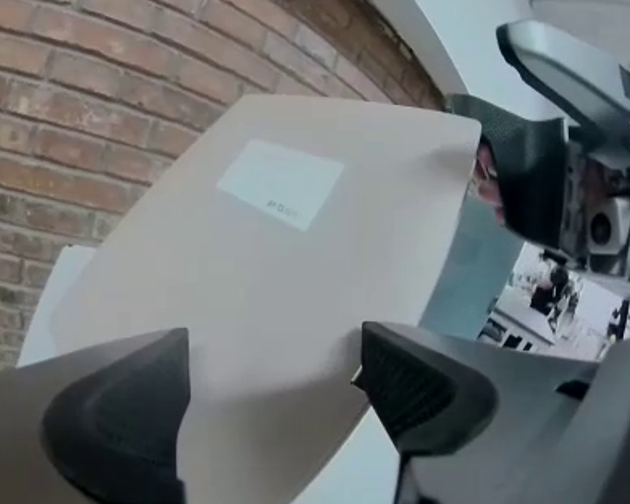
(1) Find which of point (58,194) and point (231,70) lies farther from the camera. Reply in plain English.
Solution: Probably point (231,70).
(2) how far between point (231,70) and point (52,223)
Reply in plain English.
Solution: About 40.4 cm.
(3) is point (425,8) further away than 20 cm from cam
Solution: Yes
